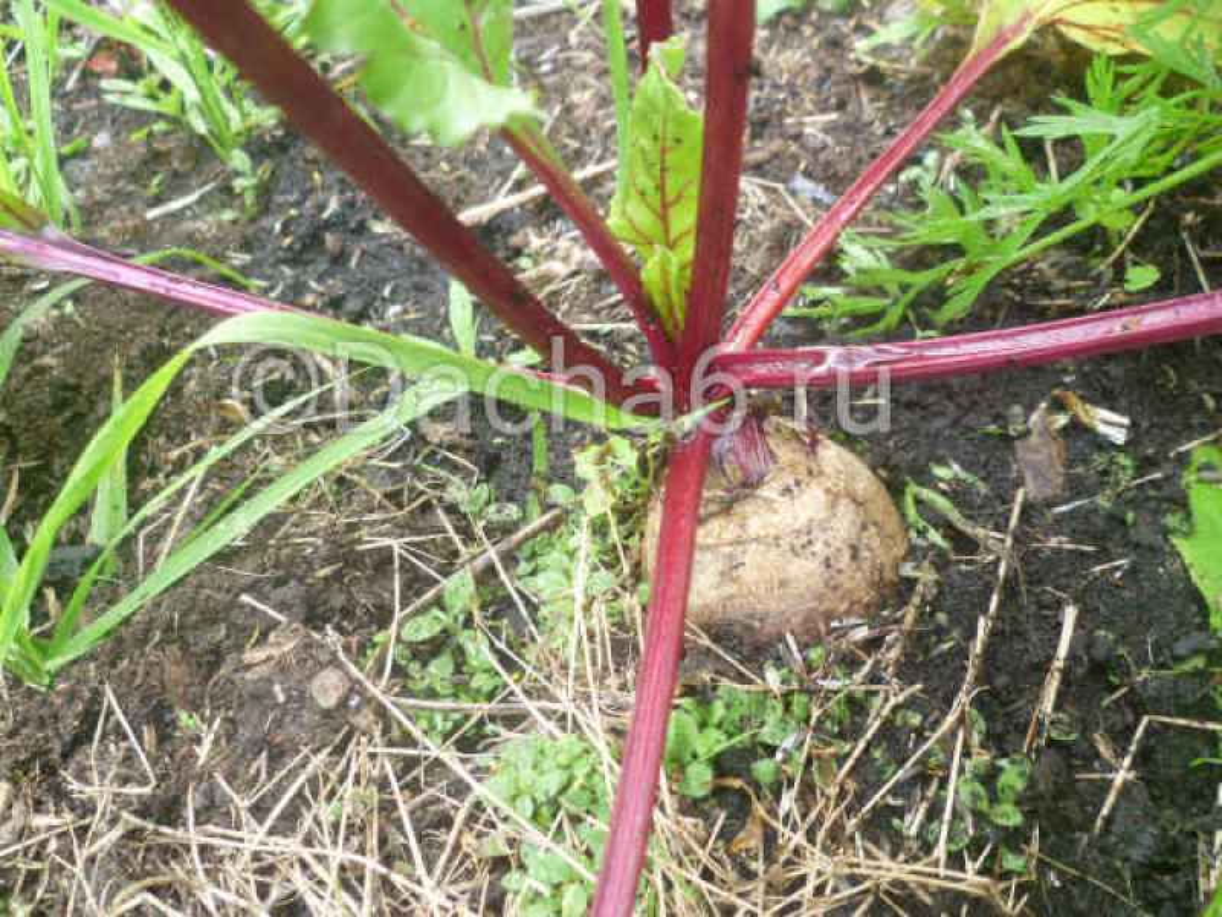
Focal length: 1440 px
- distance between the red beet stem seen at (x=863, y=194) and the green grass blade seen at (x=420, y=364): 0.16 m
- depth to the red beet stem seen at (x=863, y=194): 0.47 m
- the beet root z distance from camera: 0.46 m
- the green grass blade seen at (x=420, y=364) observed depth: 0.40 m
- the beet root seen at (x=792, y=544) → the green leaf with red veins seen at (x=663, y=187) length: 0.12 m
- d(pixel (x=918, y=57), pixel (x=565, y=52)): 0.15 m
- distance between pixel (x=517, y=738) and pixel (x=799, y=64): 0.31 m
